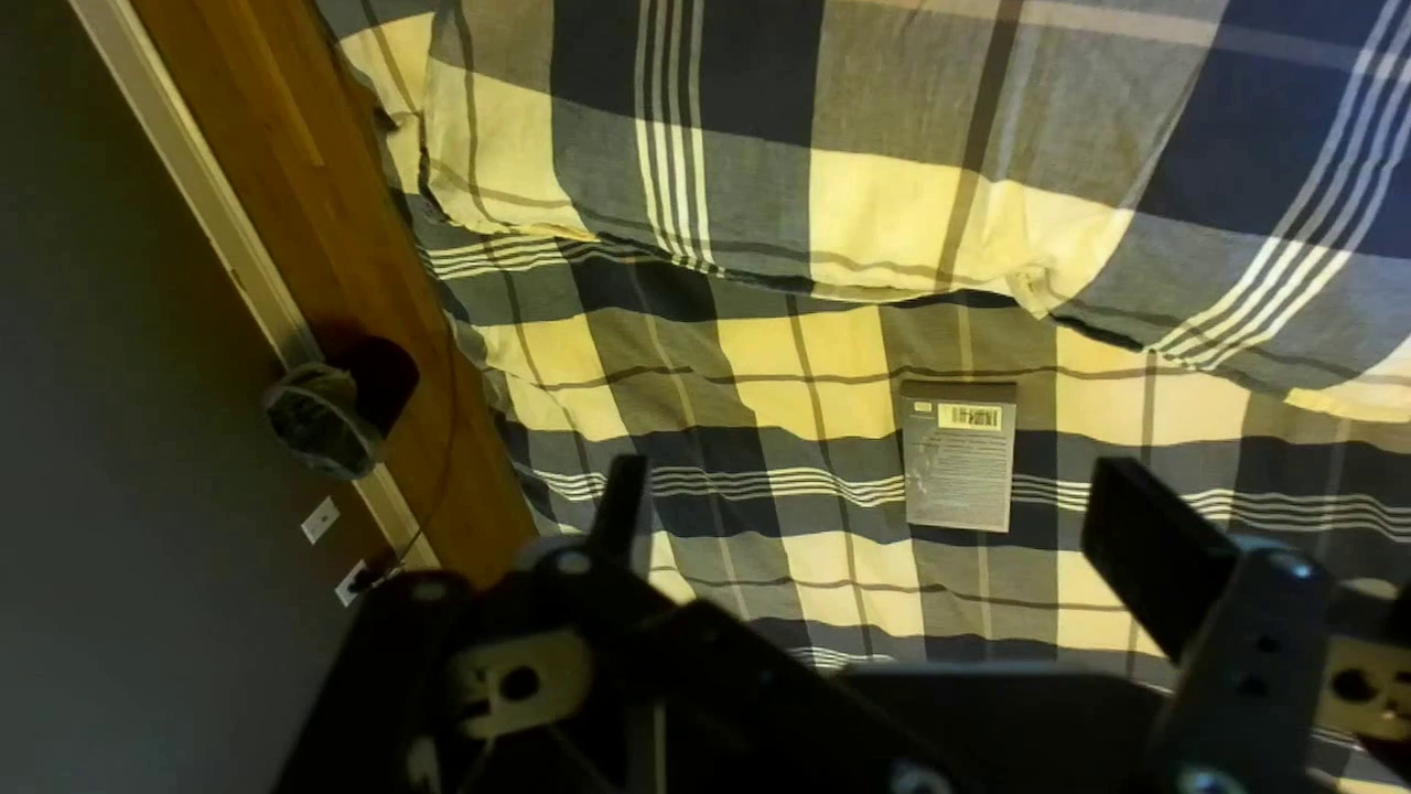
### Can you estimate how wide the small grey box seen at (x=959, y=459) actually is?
Approximately 10.7 centimetres

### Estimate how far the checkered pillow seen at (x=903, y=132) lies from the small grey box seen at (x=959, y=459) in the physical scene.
Approximately 49.4 centimetres

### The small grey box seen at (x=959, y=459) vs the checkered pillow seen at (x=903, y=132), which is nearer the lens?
The checkered pillow

